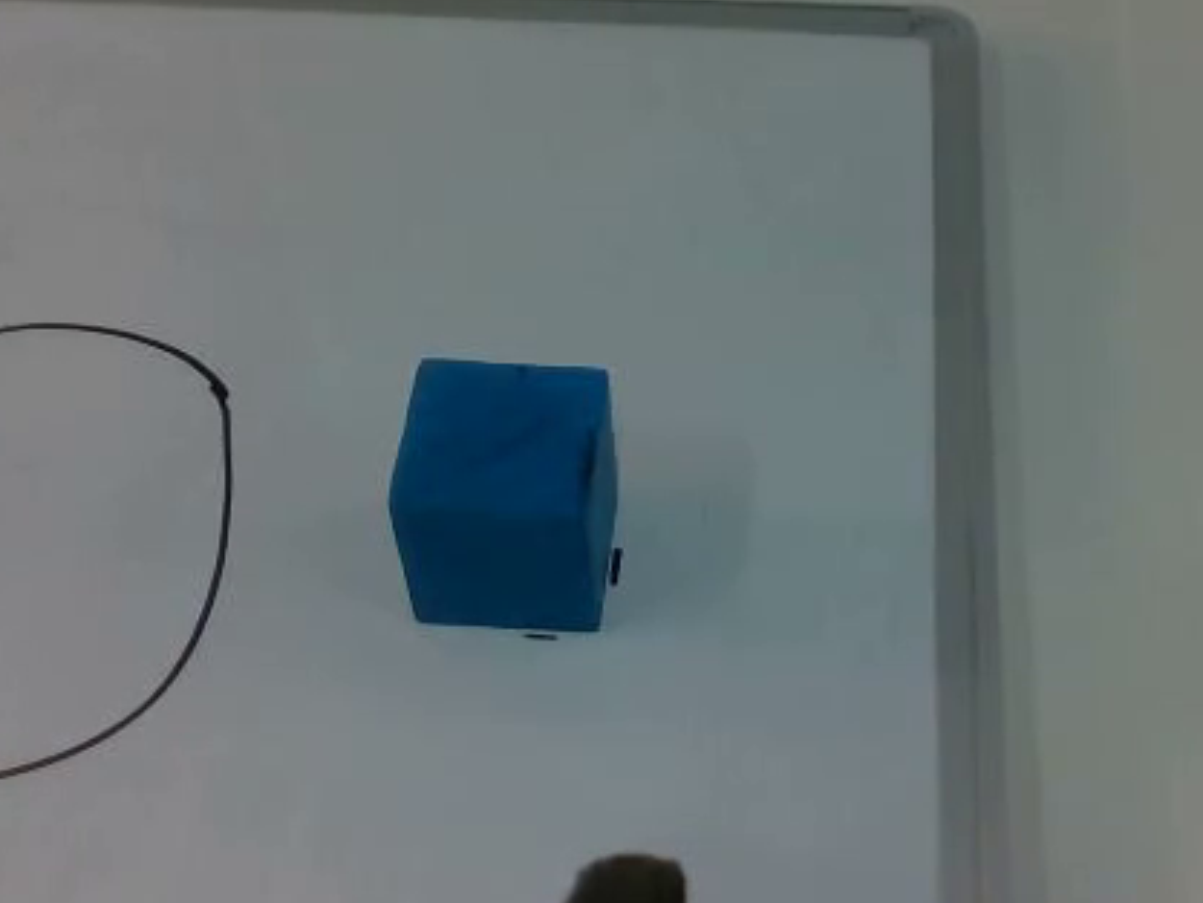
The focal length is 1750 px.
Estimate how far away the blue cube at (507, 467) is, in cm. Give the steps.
Physical size ≈ 6.9 cm
Edge pixels: (499, 628), (513, 366)
Size in the image = √((513 - 499)² + (628 - 366)²) = 262 px
Distance from the camera = focal length · physical size / size in the image = 1750 · 6.9 / 262 = 46.1 cm
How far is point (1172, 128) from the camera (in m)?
0.604
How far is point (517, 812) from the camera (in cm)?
42.8
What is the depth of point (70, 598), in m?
0.468
